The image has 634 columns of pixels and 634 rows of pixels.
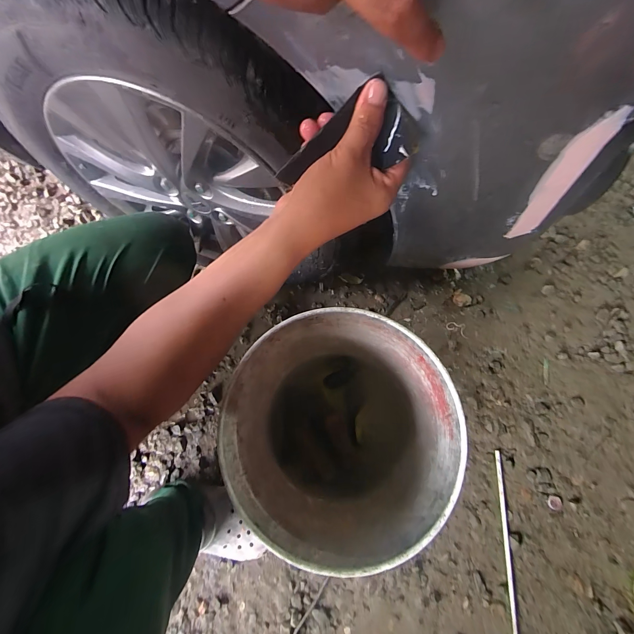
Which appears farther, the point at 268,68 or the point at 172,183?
the point at 172,183

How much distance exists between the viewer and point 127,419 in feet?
0.900

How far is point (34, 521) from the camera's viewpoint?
0.190 meters

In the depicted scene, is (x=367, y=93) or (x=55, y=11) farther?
(x=55, y=11)

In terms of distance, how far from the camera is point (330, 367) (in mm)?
581

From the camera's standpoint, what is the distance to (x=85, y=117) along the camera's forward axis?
1.250 ft

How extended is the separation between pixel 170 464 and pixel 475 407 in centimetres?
67.9

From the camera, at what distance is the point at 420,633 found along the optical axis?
555 mm

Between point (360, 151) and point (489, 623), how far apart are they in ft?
2.689

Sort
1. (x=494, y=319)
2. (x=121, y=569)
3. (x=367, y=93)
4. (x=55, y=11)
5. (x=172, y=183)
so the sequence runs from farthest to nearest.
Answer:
(x=494, y=319), (x=172, y=183), (x=121, y=569), (x=55, y=11), (x=367, y=93)

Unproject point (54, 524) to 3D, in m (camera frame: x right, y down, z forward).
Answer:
(-0.181, 0.143, 0.203)

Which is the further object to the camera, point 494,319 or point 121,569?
point 494,319

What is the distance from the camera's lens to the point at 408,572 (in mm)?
567

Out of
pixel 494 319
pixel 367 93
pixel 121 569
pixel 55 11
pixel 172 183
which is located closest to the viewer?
pixel 367 93

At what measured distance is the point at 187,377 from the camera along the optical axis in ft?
0.937

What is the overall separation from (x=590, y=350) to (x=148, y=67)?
0.946 m

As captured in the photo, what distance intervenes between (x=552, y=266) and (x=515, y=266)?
0.101 metres

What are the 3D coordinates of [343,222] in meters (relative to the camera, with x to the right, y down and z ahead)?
(0.022, -0.079, 0.246)

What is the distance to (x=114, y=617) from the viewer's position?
29.0 cm

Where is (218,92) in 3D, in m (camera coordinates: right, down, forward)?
(-0.094, -0.215, 0.282)

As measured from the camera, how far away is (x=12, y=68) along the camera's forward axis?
32.1 cm

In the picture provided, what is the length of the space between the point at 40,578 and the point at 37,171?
1.068 metres

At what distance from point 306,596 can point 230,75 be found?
2.694 feet
